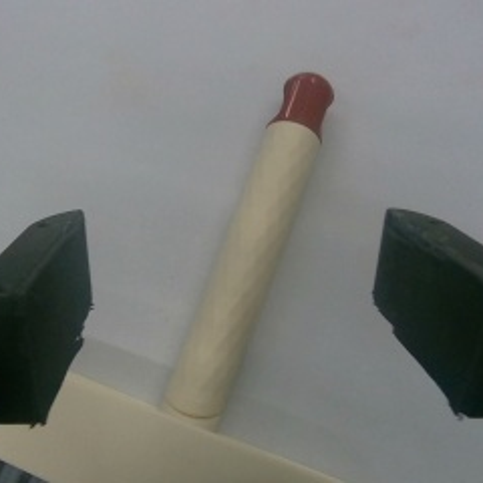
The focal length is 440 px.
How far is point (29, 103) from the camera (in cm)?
20.7
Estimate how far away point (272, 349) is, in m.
0.160
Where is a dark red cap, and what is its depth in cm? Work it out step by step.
Position in the image: (302, 99)
Edges: (283, 94), (327, 109)
Size in the image = √((327 − 283)² + (109 − 94)²) = 46 px
True size ≈ 1.9 cm
Depth = focal length × true size / size in the image = 440 × 1.9 / 46 = 18.2 cm
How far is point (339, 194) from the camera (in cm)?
18.4
